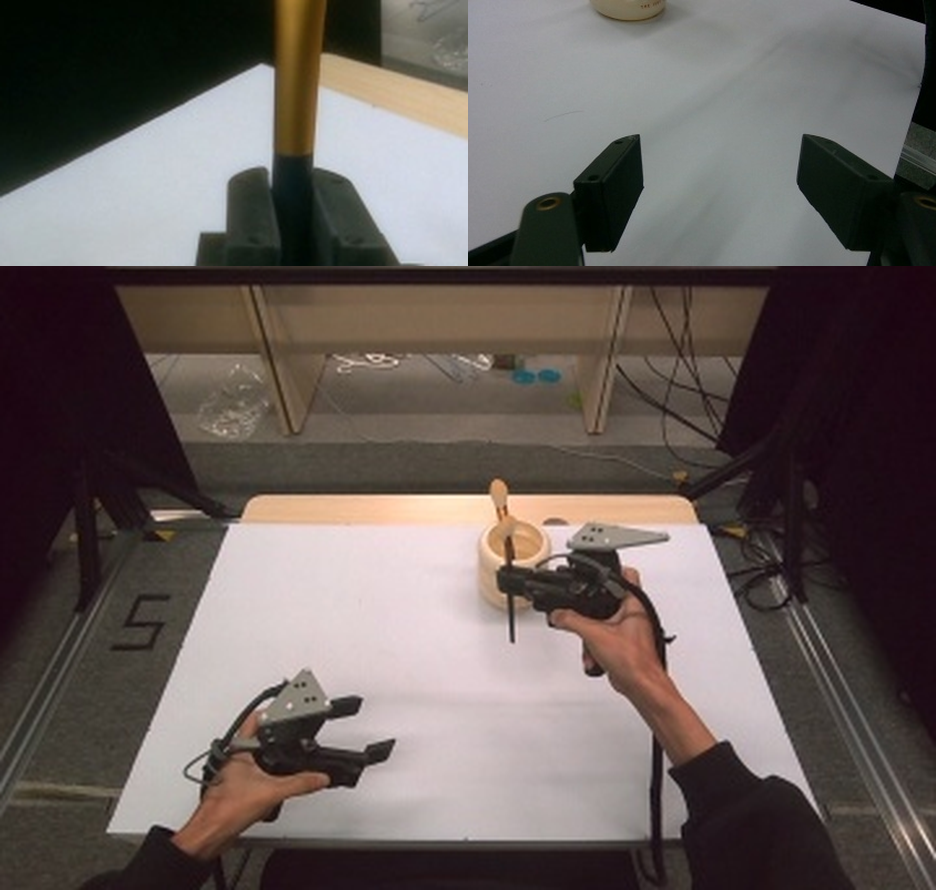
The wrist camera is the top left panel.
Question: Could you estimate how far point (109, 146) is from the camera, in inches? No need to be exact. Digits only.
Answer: 21

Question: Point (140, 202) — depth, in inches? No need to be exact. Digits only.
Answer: 17

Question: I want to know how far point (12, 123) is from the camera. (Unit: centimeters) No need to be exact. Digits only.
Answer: 72

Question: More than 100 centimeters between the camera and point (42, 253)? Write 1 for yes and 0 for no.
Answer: 0

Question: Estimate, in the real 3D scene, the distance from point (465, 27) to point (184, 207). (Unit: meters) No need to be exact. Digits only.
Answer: 2.00

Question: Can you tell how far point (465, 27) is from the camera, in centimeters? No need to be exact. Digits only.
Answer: 204

